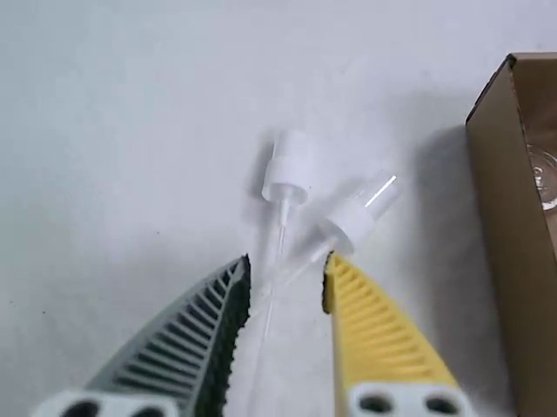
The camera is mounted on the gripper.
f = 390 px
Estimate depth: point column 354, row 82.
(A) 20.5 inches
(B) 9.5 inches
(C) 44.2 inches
B
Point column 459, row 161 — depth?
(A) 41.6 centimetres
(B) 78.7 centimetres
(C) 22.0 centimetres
C
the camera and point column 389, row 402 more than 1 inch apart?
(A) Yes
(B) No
A
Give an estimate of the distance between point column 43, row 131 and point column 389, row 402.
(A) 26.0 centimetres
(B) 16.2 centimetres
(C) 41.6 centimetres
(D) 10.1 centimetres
A
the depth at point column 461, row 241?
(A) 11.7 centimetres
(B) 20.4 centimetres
B
